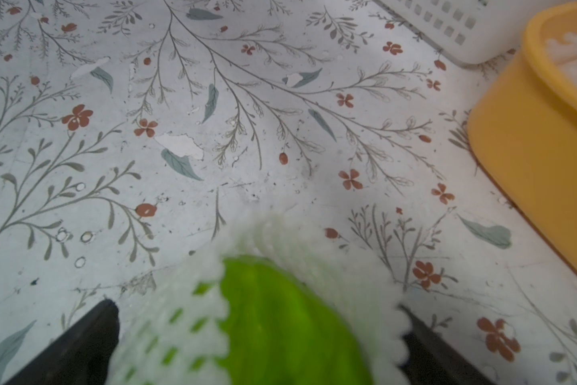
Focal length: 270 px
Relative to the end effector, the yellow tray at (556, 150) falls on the right.
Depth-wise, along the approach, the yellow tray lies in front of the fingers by five centimetres.
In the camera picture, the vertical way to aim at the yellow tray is up.
